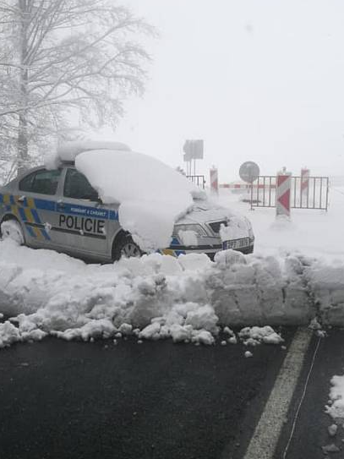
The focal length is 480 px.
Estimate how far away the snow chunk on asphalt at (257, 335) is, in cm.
412.5
